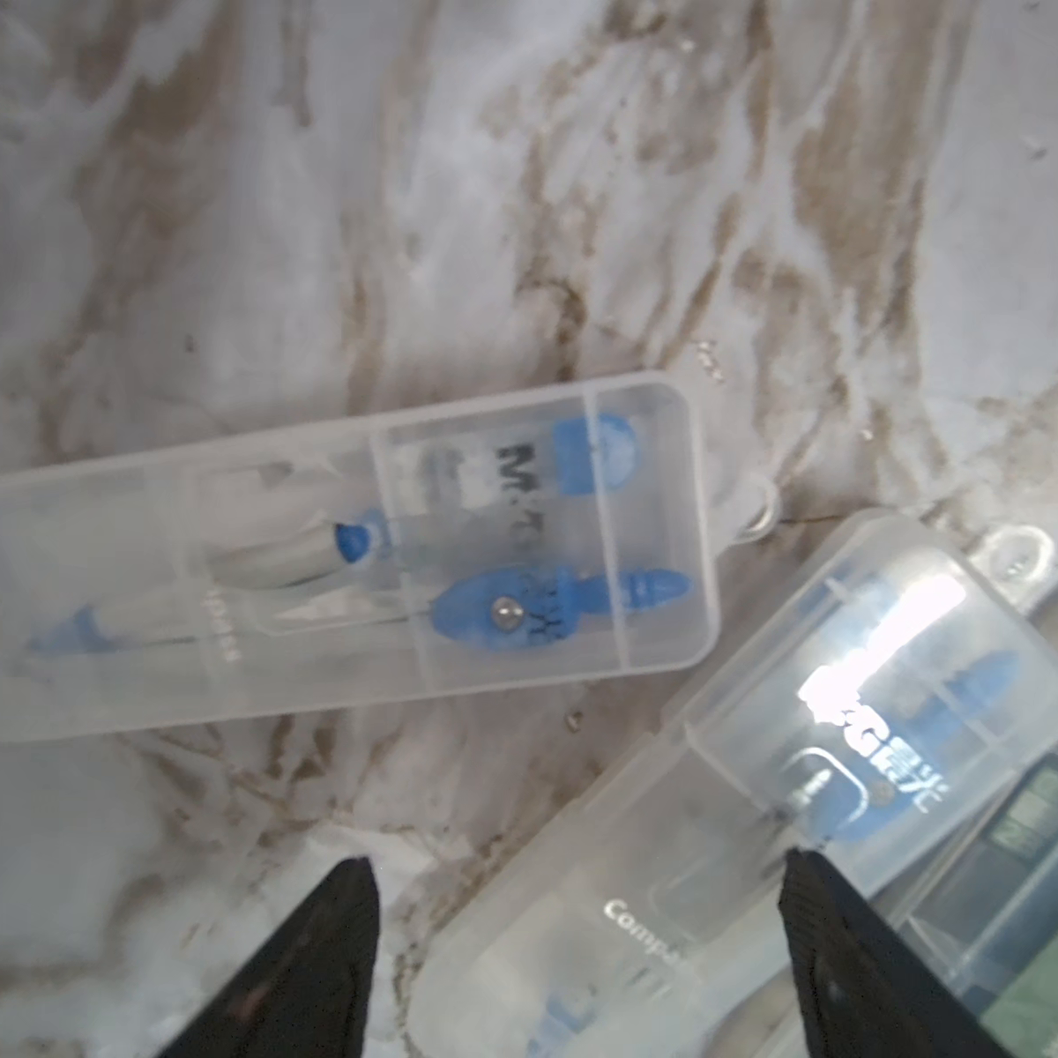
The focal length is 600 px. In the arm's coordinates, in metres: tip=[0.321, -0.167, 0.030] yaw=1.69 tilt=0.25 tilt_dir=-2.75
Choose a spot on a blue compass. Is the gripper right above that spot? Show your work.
Blue compass: pixel (307, 559)
Spot straight below the gripper: (592, 811)
Error right in the image ≈ -0.049 m
Error up in the image ≈ 0.047 m
Image right, in the arm's axes = (cos(yaw), sin(yaw)) = (cos(1.69), sin(1.69)) = (-0.119, 0.993)
Image up, in the arm's axes = (-sin(yaw), cos(yaw)) = (-0.993, -0.119)
Move = error right × image right + error up × image up = -0.049 × (-0.119, 0.993) + 0.047 × (-0.993, -0.119) = (-0.041, -0.054) m
Goal = tip + move = (0.321, -0.167) + (-0.041, -0.054) = (0.280, -0.221) m
Length of the move = √((-0.041)² + (-0.054)²) = 0.068 m
Lined up (within 0.02 m)? 0.068 ≥ 0.02, so no
